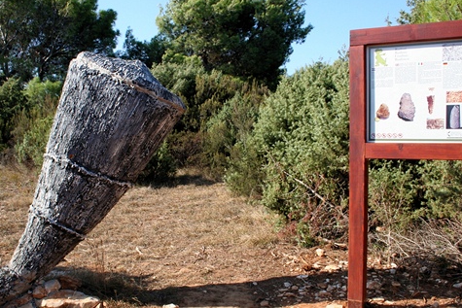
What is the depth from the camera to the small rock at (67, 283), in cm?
375.8
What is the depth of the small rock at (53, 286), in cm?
358.8
